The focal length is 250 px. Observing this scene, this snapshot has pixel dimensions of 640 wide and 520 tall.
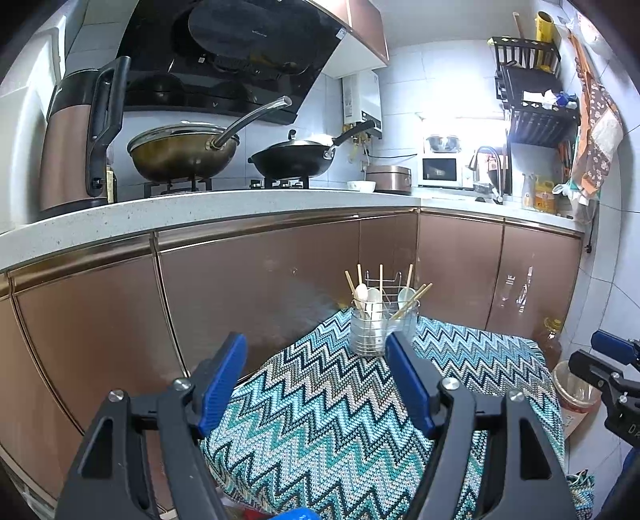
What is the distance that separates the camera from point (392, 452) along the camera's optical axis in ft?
0.855

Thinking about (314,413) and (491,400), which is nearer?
(491,400)

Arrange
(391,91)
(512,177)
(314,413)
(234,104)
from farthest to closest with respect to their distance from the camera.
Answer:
(391,91) > (512,177) > (234,104) > (314,413)

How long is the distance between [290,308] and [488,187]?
148.9 centimetres

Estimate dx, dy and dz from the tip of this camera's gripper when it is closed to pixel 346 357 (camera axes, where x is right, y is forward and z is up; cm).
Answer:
(6.5, 37.1, -15.4)

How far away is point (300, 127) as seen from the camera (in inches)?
47.97

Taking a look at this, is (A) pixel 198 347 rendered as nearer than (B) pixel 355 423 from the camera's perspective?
No

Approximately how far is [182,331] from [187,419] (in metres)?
0.356

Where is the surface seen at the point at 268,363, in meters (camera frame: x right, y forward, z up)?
(-0.098, 0.467, -0.190)

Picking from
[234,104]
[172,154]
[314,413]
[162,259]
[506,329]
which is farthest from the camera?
[506,329]

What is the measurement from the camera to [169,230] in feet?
1.045

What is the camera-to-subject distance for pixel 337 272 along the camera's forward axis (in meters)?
0.677

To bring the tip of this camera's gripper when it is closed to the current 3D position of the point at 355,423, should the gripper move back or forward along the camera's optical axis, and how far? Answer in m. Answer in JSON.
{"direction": "forward", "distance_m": 0.195}

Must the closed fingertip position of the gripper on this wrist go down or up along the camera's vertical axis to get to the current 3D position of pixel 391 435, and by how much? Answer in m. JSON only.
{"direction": "down", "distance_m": 0.213}

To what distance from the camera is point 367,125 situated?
68.5cm

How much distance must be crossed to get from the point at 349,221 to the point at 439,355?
425 millimetres

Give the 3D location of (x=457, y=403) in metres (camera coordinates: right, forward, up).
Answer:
(0.046, 0.062, -0.044)

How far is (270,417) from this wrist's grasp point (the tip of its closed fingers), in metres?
0.298

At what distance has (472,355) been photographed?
1.511 ft

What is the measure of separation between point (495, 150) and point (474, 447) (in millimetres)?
1567

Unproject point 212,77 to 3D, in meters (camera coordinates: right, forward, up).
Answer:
(-0.388, 0.643, 0.719)

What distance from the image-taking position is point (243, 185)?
1029 mm

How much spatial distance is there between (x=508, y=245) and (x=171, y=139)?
1325 millimetres

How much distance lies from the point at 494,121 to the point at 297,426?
1957mm

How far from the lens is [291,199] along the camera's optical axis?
490 millimetres

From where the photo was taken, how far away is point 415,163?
1.604 m

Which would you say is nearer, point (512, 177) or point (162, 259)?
point (162, 259)
